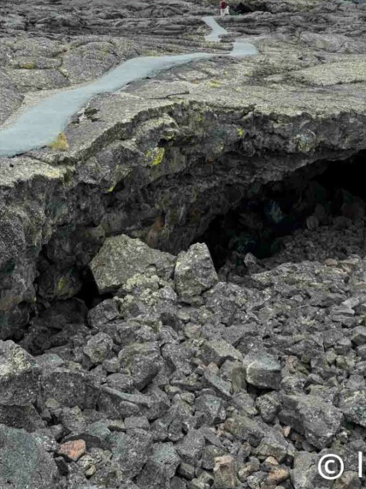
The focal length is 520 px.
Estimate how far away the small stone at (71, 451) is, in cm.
648.0
